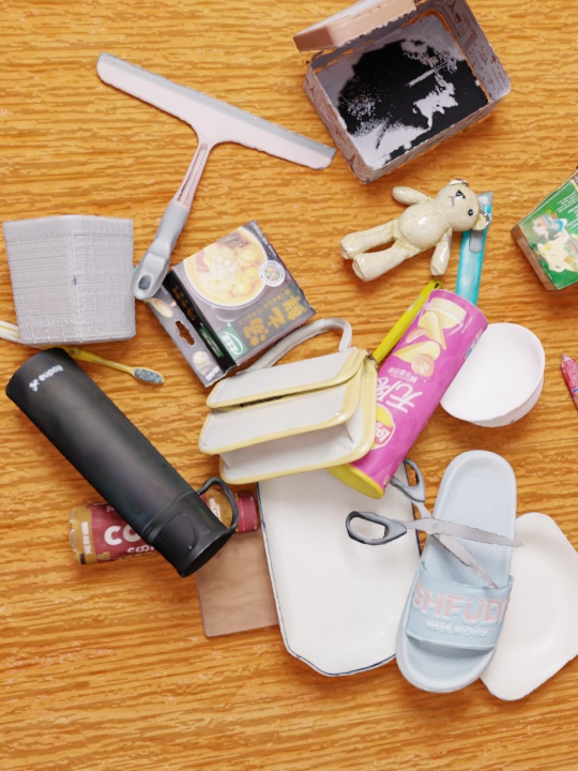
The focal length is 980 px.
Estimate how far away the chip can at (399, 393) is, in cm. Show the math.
Opposite edges: (462, 296), (346, 484)
Actual size across the view ≈ 21.8 cm
Size in the image = √((462 - 346)² + (484 - 296)²) = 221 px
Distance = focal length × actual size / size in the image = 980 × 21.8 / 221 = 96.7 cm
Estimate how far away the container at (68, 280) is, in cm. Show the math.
Opposite edges: (10, 278), (133, 278)
Actual size across the view ≈ 11.4 cm
Size in the image = 133 - 10 = 123 px
Distance = focal length × actual size / size in the image = 980 × 11.4 / 123 = 90.8 cm
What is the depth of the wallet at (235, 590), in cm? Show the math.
Opposite edges: (232, 536), (249, 631)
Actual size across the view ≈ 9.8 cm
Size in the image = √((249 - 232)² + (631 - 536)²) = 97 px
Distance = focal length × actual size / size in the image = 980 × 9.8 / 97 = 99.0 cm
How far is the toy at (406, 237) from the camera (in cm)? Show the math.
Opposite edges: (340, 248), (489, 217)
Actual size across the view ≈ 15.5 cm
Size in the image = √((489 - 340)² + (248 - 217)²) = 152 px
Distance = focal length × actual size / size in the image = 980 × 15.5 / 152 = 99.9 cm
